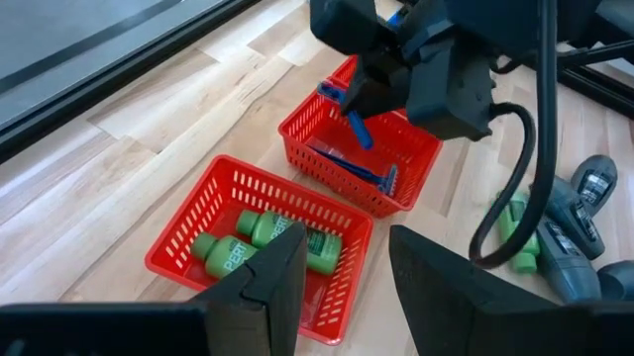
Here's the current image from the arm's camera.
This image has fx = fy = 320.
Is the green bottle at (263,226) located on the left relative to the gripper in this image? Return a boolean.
true

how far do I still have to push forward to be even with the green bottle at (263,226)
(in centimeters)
About 16.7cm.

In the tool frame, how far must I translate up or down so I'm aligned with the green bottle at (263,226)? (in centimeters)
Down 8.5cm.

